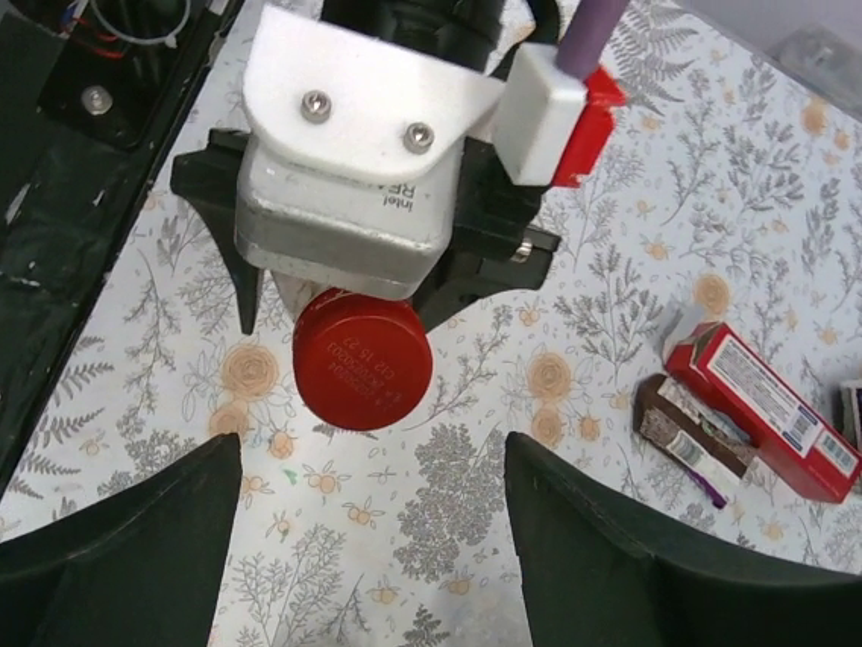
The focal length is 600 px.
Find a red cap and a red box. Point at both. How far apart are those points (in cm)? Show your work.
Red cap: at (361, 350), depth ~ 16.1 cm
Red box: at (712, 360), depth ~ 48.0 cm
Difference in the image plane ~ 27.6 cm
Depth difference = 48.0 - 16.1 = 31.9 cm
Straight-line distance = sqrt(difference in the image plane**2 + depth difference**2) = sqrt(27.6**2 + 31.9**2) = 42.2 cm
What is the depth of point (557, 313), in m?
0.492
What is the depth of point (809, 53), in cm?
58.0
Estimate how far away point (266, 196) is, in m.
0.107
